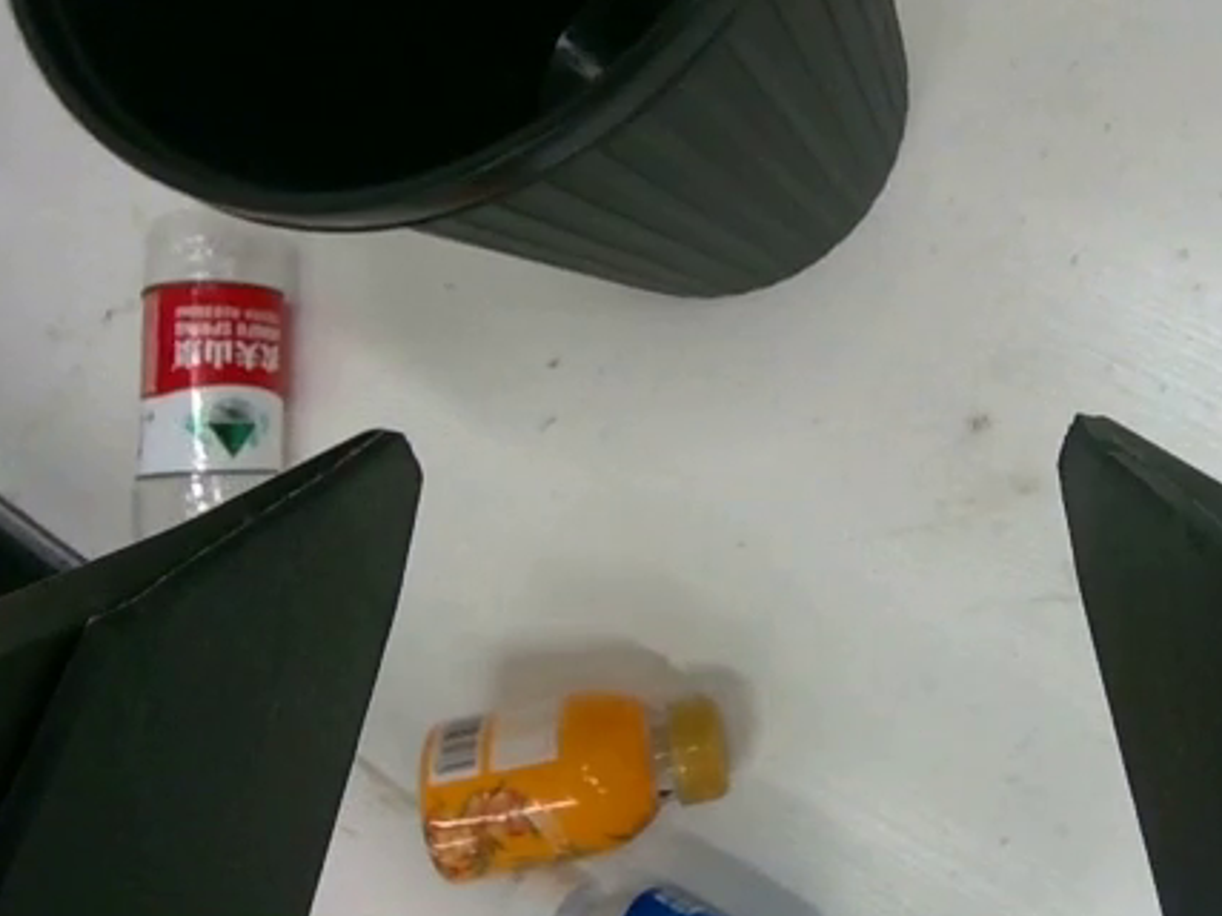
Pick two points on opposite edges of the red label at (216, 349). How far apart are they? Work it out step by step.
True span ≈ 4.8 cm
Edges: (216, 284), (216, 385)
Span in the image = 385 − 284 = 101 px
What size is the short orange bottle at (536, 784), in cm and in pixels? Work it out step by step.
True span ≈ 11.8 cm
Edges: (423, 810), (724, 742)
Span in the image = √((724 − 423)² + (810 − 742)²) = 309 px
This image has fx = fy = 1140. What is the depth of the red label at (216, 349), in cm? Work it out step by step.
Depth = focal length × true span ÷ span in the image = 1140 × 4.8 ÷ 101 = 54.2 cm
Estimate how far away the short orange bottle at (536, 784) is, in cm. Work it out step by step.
Depth = focal length × true span ÷ span in the image = 1140 × 11.8 ÷ 309 = 43.5 cm
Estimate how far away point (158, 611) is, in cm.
8.8
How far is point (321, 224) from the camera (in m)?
0.261
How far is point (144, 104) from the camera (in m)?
0.294
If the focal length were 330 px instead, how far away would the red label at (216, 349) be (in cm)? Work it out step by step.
Depth = focal length × true span ÷ span in the image = 330 × 4.8 ÷ 101 = 15.7 cm
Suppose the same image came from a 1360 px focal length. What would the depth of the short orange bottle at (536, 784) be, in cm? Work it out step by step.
Depth = focal length × true span ÷ span in the image = 1360 × 11.8 ÷ 309 = 51.9 cm
